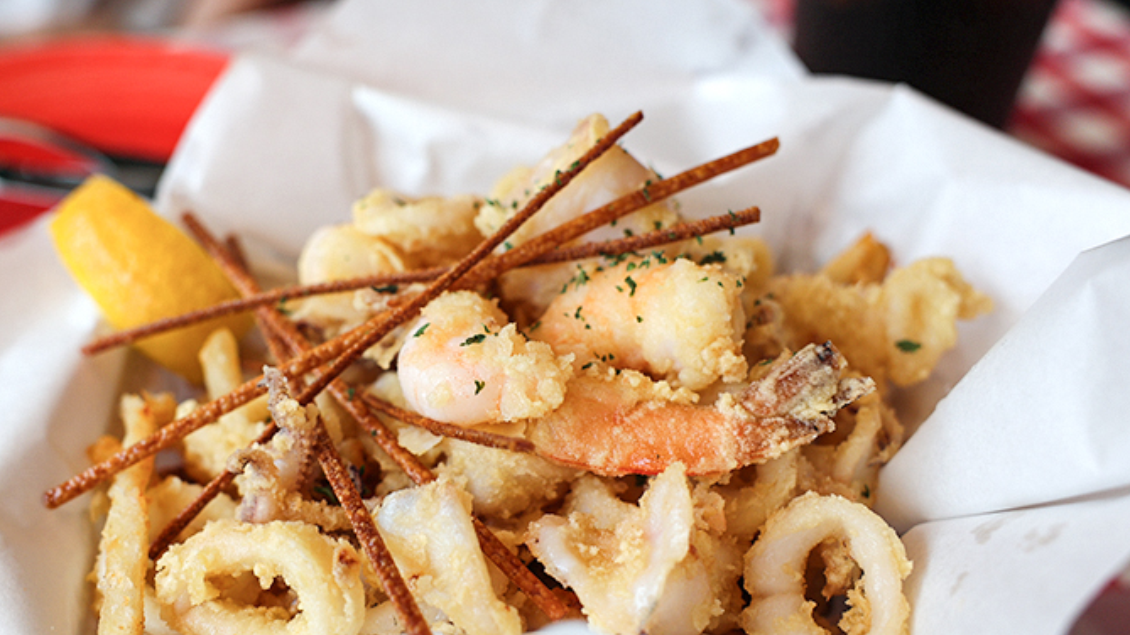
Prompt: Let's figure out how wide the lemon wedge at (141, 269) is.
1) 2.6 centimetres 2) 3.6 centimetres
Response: 1

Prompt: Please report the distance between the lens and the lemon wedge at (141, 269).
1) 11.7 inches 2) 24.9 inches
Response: 1

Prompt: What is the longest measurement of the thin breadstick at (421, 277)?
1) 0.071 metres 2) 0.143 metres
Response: 2

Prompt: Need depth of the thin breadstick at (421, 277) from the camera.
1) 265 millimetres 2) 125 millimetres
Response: 1

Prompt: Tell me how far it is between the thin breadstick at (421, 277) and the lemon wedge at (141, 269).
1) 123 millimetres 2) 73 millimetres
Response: 2

